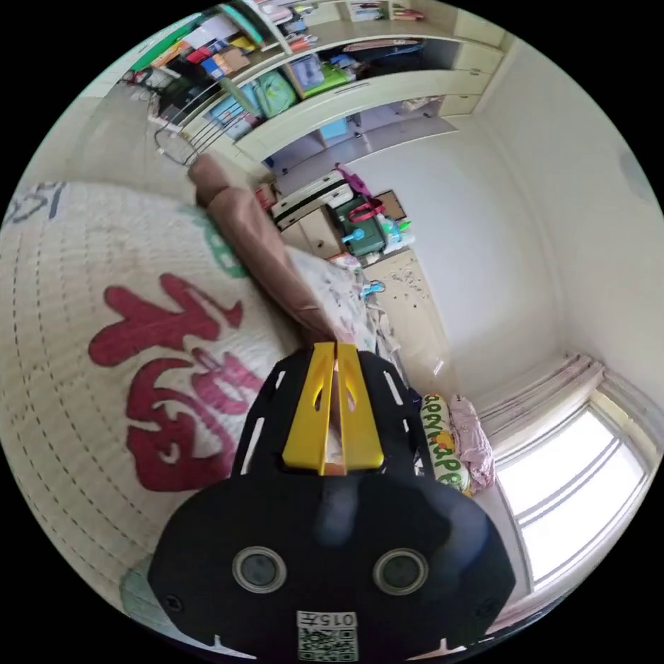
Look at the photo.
Q1. Ranking point 455,373 and point 310,233 by distance from the camera, which comes out farther?
A1. point 455,373

Q2. I'd like the distance from the camera to point 220,417. Use meters. Just the number.
A2. 0.11

Q3. Point 440,224: less than 1 m from camera? Answer yes or no.
A3. no

Q4. Find the distance between point 456,362 and the camera. Use meters. Just the number.
A4. 2.42

Q5. Looking at this photo, what's the depth of point 461,315? Use meters. Just the number.
A5. 2.27

